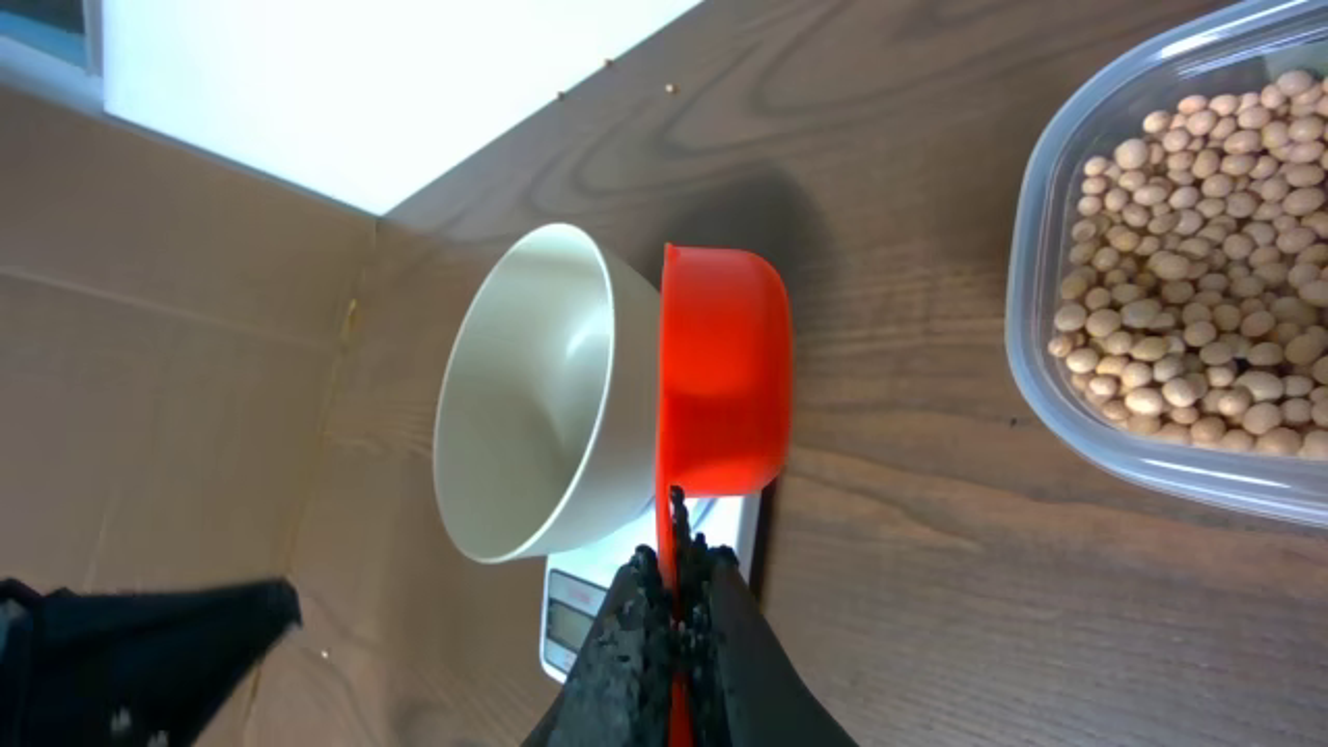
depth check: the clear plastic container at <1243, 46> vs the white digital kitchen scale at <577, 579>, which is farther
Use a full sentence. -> Comparing the white digital kitchen scale at <577, 579> and the clear plastic container at <1243, 46>, the more distant object is the white digital kitchen scale.
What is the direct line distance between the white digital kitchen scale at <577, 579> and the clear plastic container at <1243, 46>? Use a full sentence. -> Measured point to point, the white digital kitchen scale at <577, 579> and the clear plastic container at <1243, 46> are 14.0 inches apart.
